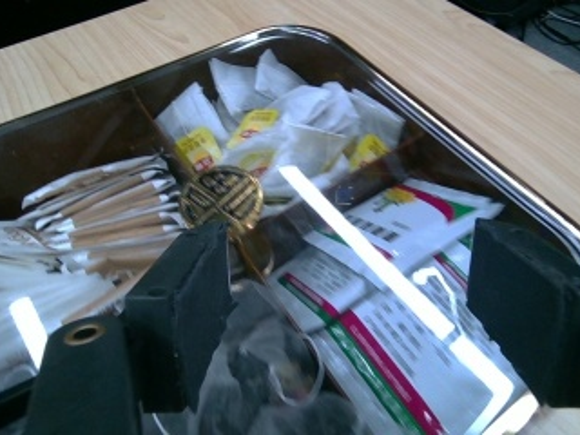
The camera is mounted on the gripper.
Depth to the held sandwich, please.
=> I don't see any held sandwich in this image.
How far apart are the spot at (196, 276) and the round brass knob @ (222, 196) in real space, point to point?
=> 8.2 centimetres or so.
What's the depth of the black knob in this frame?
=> This photo doesn't show any black knob.
